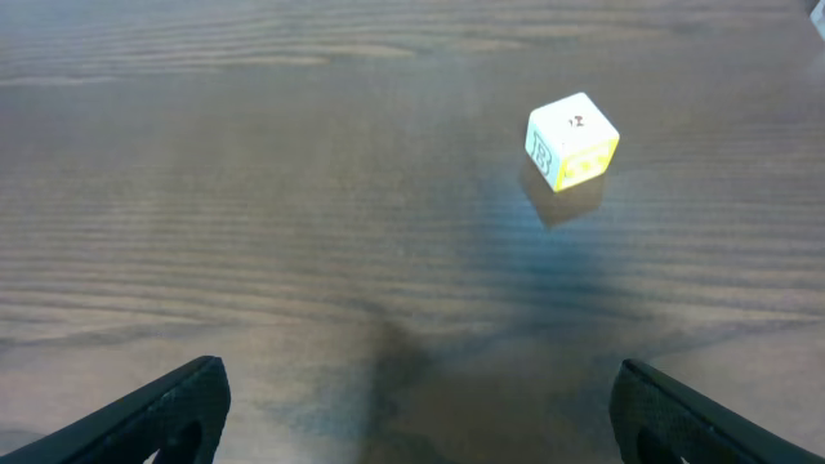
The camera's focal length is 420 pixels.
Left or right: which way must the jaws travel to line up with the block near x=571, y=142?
Right

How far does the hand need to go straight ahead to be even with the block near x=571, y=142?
12 cm

